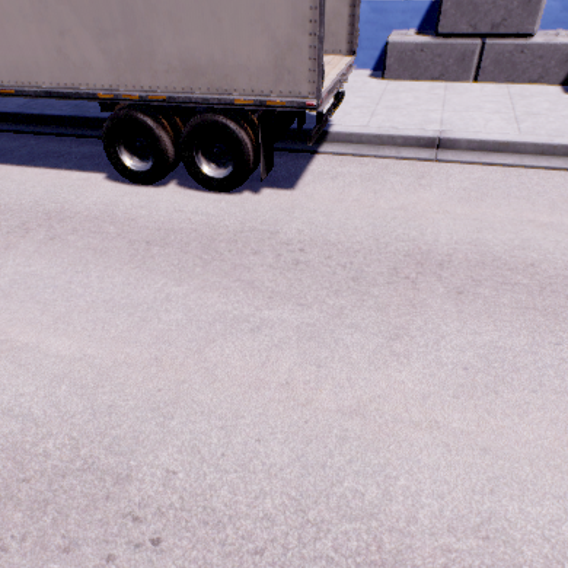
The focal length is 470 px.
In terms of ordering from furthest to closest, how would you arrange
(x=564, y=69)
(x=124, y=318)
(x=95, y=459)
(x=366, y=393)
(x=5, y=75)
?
1. (x=564, y=69)
2. (x=5, y=75)
3. (x=124, y=318)
4. (x=366, y=393)
5. (x=95, y=459)

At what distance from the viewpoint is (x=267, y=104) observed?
624 centimetres

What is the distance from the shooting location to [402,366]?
4.02 meters

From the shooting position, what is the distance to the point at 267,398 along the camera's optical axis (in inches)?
147

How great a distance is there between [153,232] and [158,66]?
83.1 inches

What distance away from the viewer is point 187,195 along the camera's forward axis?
7134 mm

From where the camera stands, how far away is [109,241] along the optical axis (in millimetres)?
6022

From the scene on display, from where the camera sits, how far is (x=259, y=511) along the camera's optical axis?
114 inches

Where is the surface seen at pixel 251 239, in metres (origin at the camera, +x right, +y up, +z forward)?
(-0.42, 0.52, 5.98)

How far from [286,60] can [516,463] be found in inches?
197

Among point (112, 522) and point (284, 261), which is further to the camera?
point (284, 261)

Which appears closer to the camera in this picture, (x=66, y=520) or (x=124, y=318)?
(x=66, y=520)

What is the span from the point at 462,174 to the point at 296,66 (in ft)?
10.5

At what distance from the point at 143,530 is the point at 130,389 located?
132 centimetres

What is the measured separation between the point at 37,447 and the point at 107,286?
7.16ft

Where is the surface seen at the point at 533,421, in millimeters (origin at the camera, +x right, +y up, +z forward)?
(1900, -1065, 3498)

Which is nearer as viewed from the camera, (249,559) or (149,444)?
(249,559)

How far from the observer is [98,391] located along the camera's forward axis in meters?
3.82

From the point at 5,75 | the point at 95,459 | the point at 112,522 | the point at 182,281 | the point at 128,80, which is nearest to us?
the point at 112,522

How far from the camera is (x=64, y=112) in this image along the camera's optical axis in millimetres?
9995

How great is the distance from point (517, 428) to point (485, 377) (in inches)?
21.4

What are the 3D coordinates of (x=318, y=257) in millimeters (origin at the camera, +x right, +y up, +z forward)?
(394, 278, 5589)

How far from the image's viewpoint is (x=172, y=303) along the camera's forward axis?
15.9 feet
